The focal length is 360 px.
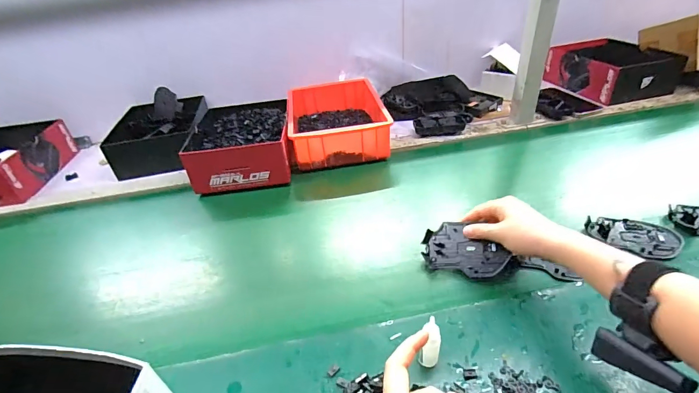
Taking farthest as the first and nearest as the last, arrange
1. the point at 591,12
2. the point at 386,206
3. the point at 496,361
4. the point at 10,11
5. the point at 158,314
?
1. the point at 591,12
2. the point at 10,11
3. the point at 386,206
4. the point at 158,314
5. the point at 496,361

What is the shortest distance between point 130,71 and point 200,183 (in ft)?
2.611

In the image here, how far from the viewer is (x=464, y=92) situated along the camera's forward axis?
2.942ft

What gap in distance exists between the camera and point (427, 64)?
974 millimetres

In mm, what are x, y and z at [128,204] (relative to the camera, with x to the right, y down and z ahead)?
(-430, 15, 694)

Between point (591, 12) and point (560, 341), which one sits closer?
point (560, 341)

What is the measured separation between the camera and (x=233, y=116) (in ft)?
2.578

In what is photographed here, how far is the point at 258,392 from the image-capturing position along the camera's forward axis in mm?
379

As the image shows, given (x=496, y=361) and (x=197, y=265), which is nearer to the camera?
(x=496, y=361)

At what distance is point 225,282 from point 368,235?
0.228 meters

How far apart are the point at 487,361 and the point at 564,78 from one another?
0.876 metres

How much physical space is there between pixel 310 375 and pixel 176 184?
1.701 feet

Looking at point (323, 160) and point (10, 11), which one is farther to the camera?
point (10, 11)

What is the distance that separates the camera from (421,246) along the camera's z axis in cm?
53.0

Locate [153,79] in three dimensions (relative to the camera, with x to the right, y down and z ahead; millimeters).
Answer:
(-685, -409, 1244)

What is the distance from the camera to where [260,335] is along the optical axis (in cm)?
44.2

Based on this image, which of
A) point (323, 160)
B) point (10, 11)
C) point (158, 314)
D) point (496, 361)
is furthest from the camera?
point (10, 11)

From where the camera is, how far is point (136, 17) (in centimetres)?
112.9

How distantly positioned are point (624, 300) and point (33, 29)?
146.9 cm

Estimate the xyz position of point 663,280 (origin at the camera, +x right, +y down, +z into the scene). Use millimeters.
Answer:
(259, 69, 293)

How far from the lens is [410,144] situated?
2.565 feet

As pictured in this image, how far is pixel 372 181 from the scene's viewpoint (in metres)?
0.705

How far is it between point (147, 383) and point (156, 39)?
120.4 cm
